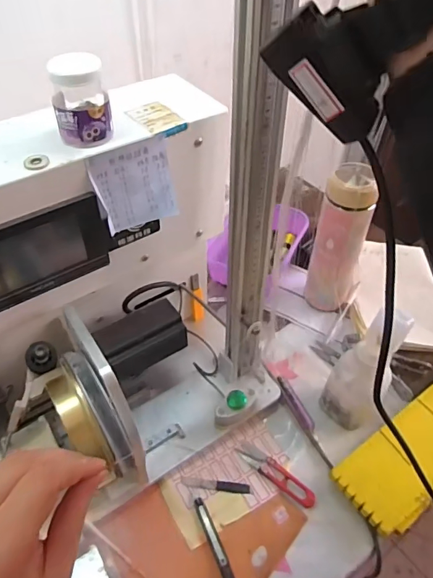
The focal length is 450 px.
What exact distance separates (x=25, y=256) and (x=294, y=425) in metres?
0.383

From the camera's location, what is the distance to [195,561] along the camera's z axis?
1.552 feet

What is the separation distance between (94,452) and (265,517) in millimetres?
226

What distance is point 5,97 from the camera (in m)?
0.574

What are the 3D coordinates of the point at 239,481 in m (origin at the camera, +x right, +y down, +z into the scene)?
(0.026, 0.220, 0.529)

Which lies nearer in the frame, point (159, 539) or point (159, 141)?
point (159, 141)

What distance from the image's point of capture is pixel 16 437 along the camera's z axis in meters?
0.510

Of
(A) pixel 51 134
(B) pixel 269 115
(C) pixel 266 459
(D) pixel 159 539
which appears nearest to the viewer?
(B) pixel 269 115

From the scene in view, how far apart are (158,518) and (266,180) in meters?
0.373

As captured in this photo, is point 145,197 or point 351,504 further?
point 351,504

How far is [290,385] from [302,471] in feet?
0.357

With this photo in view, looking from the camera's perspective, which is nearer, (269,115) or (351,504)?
(269,115)

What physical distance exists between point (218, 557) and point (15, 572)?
296 mm

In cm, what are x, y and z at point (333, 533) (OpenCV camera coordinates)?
(12.4, 26.0, 49.7)

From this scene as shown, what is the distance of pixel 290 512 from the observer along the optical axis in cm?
50.9

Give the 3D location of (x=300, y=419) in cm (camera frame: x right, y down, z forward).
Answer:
(10.4, 16.2, 57.8)

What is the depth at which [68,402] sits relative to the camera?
0.388 m

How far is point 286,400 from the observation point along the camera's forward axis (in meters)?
0.591

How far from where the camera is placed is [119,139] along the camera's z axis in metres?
0.386

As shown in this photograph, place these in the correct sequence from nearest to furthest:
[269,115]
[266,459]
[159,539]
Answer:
[269,115], [159,539], [266,459]

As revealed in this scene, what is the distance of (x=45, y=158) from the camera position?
0.359m

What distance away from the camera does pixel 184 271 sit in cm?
60.5

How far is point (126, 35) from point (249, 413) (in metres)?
0.536
